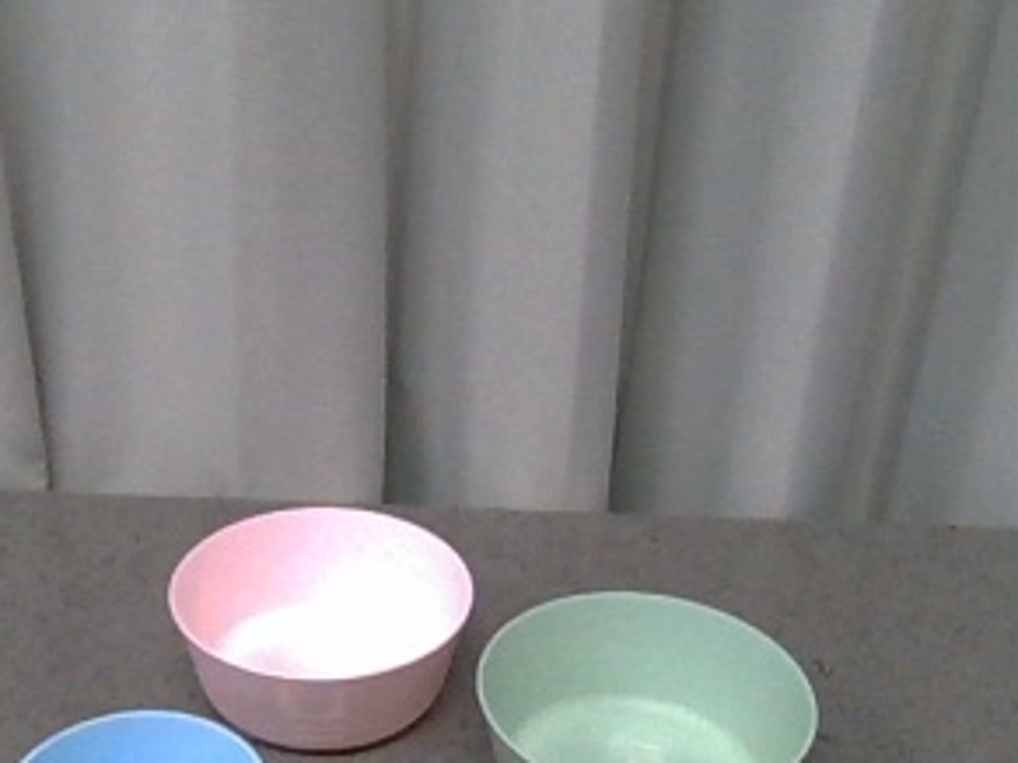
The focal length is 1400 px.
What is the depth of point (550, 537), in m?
0.683
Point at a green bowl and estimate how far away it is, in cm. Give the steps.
Pixel: (655, 722)
Edges: (491, 733), (813, 733)
Span in the image = 813 − 491 = 322 px
Real span ≈ 11.6 cm
Distance from the camera = focal length × real span / span in the image = 1400 × 11.6 / 322 = 50.4 cm
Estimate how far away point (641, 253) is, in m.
0.665
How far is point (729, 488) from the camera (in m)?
0.717
